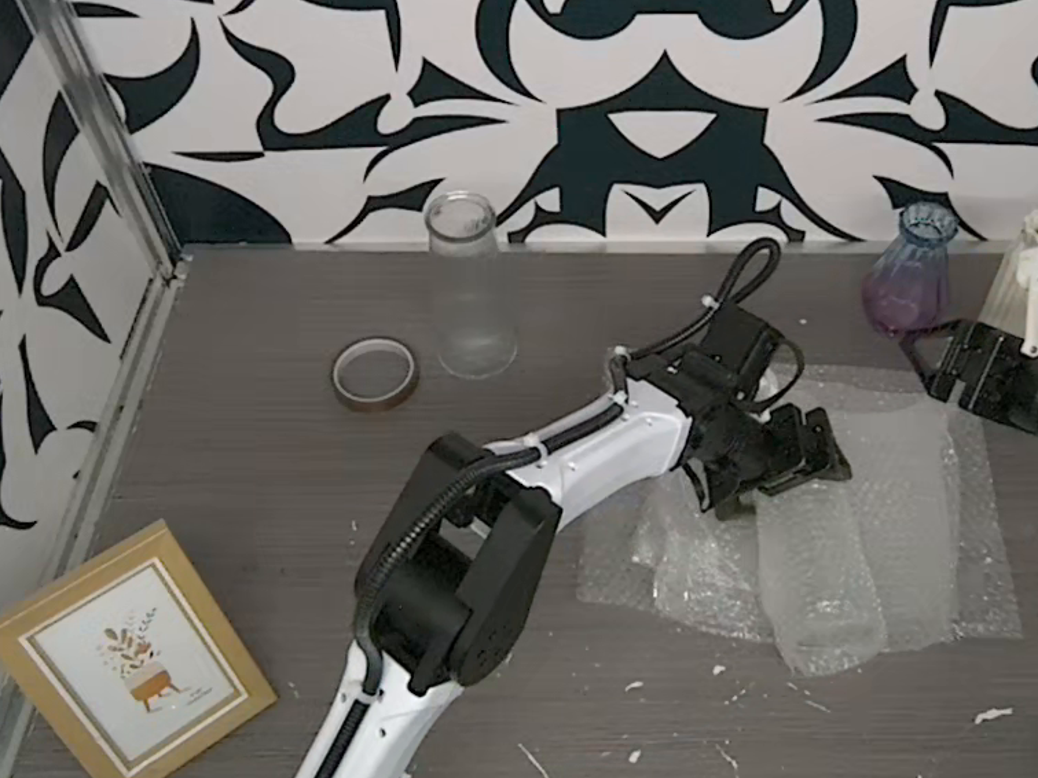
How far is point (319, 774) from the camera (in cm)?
63.1
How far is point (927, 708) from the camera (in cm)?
89.4
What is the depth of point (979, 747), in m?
0.877
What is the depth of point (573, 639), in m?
0.928
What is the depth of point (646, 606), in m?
0.929
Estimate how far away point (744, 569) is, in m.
0.955
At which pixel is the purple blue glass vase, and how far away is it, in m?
(913, 274), 1.073 m
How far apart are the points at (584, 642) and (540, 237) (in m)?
0.516
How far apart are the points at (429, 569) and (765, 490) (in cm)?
38.5
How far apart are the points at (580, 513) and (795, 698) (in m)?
0.353
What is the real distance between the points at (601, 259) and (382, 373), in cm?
31.4
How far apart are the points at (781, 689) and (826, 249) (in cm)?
57.7
